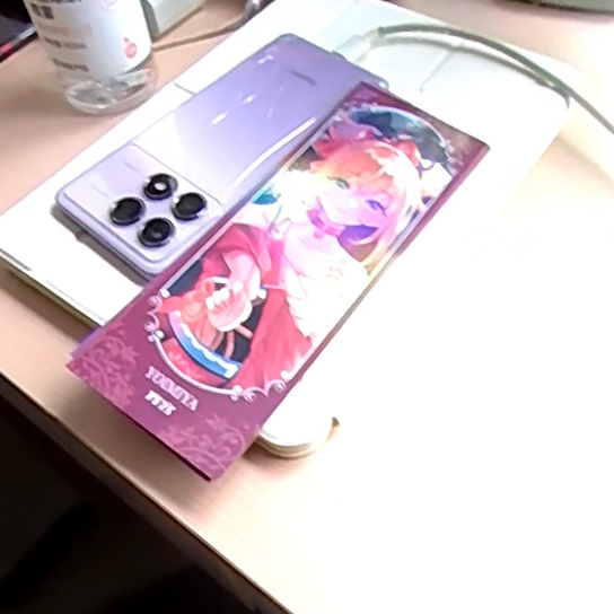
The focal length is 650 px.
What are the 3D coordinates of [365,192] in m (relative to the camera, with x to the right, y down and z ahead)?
(0.026, -0.050, 0.285)

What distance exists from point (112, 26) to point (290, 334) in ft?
0.612

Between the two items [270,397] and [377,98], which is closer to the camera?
[270,397]

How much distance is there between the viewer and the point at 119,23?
0.320m

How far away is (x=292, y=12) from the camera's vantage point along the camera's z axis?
0.370 meters

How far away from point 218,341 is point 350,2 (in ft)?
0.787

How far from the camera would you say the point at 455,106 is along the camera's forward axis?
0.324 metres

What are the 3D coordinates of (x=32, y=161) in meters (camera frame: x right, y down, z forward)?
(-0.156, -0.082, 0.366)

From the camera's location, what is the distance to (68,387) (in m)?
0.256

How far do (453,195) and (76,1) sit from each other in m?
0.196

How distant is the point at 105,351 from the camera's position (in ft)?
0.786

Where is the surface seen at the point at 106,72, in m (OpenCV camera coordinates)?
(-0.105, -0.123, 0.340)

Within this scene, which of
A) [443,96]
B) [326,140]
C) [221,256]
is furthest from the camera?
[443,96]

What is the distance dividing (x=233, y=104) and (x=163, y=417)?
6.62 inches

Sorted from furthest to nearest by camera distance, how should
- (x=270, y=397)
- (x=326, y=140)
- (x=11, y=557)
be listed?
(x=11, y=557) > (x=326, y=140) > (x=270, y=397)

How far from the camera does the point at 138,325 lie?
9.75 inches

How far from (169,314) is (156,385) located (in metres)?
0.030

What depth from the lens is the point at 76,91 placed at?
36.5cm

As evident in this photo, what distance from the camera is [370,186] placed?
28.6 centimetres

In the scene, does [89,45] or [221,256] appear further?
[89,45]

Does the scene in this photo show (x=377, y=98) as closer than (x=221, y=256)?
No

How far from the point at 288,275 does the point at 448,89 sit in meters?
0.145

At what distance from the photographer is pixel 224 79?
0.330 m
